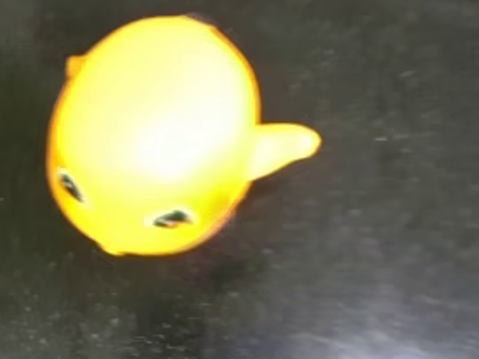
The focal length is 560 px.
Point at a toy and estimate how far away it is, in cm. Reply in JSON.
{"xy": [162, 146], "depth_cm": 14.2}
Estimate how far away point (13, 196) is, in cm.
28.3
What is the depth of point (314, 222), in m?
0.269
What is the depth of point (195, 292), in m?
0.271
